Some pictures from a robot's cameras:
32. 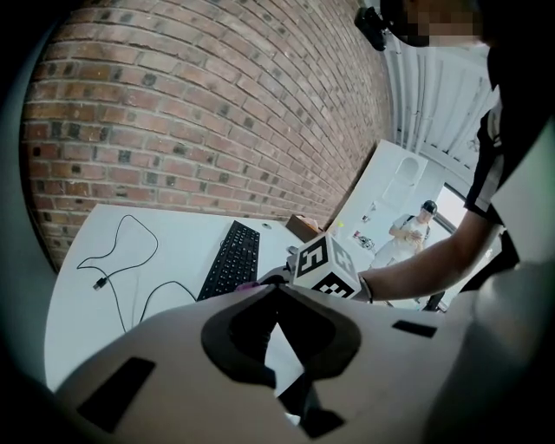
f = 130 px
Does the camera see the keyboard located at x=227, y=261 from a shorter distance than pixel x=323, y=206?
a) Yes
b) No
a)

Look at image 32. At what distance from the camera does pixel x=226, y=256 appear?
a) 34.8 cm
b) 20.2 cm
a)

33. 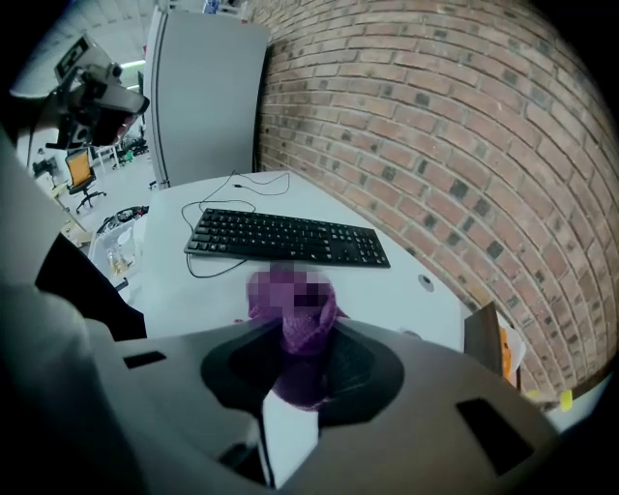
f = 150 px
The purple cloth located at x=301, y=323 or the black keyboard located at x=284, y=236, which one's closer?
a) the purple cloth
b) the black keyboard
a)

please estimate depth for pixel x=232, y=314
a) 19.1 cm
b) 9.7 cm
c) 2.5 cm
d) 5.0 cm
a)

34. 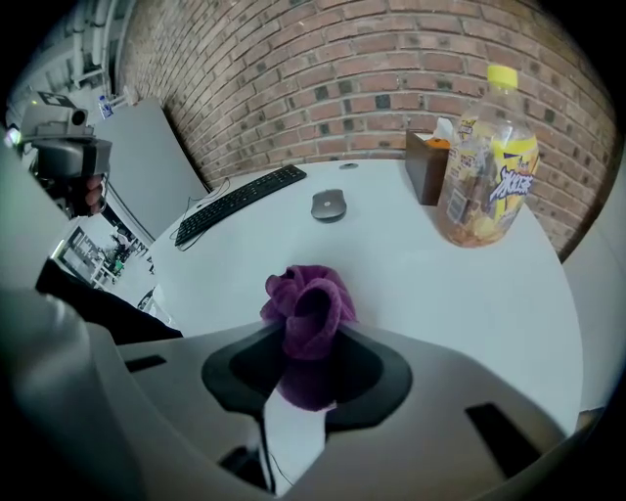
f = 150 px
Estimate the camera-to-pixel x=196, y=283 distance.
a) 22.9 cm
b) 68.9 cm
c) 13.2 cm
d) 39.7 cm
a)

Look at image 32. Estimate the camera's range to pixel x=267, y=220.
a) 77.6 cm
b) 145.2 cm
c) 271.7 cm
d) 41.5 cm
a)

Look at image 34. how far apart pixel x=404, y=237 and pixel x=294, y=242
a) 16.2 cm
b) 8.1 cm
a)

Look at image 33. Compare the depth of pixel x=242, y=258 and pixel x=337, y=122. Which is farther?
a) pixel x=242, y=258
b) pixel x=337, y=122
b)

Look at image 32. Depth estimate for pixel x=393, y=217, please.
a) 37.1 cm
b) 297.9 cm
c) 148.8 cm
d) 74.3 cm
c)

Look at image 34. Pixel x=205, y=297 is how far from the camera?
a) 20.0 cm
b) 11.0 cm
a)

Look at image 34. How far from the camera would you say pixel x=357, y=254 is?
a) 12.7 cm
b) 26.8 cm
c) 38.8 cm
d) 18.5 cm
d)

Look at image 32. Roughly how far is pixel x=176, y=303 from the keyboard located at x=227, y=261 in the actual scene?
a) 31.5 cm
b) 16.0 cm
b)

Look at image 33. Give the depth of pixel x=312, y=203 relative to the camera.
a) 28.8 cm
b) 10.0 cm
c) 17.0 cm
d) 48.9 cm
d)

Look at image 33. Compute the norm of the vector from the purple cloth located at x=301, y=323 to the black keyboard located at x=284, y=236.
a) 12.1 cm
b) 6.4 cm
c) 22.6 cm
c)

